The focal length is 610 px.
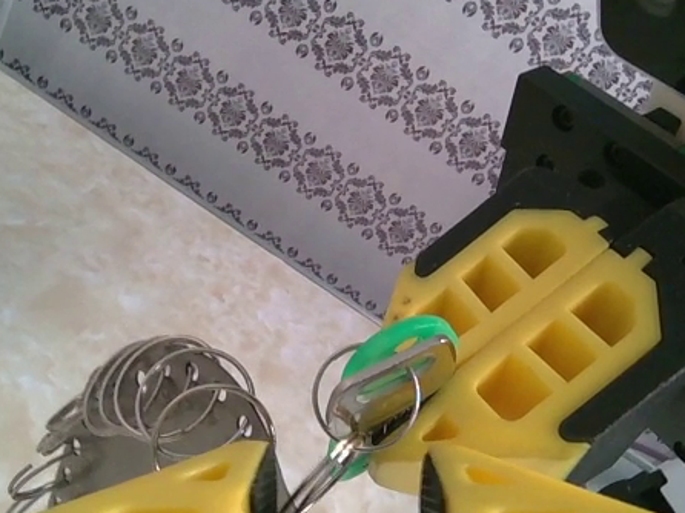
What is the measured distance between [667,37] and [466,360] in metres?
0.070

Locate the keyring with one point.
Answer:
(390,389)

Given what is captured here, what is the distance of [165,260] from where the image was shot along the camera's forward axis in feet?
1.785

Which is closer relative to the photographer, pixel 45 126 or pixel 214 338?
pixel 214 338

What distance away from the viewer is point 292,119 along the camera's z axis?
0.680 metres

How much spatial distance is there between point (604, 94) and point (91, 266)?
1.427 ft

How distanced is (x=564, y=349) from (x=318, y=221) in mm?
620

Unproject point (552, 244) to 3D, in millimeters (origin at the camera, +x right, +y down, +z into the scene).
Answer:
(44, -2, 126)

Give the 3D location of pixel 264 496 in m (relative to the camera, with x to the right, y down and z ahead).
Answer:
(-0.011, 0.035, 0.088)

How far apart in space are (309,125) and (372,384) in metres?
0.603

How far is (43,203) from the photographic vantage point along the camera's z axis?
508 mm

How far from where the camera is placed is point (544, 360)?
117 millimetres

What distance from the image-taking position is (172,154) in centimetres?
72.2

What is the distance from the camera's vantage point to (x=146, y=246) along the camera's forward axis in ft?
1.786

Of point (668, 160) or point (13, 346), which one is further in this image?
point (13, 346)

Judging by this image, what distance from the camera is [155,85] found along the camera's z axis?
69.0cm

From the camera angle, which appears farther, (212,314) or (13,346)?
(212,314)

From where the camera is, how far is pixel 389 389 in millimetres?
105
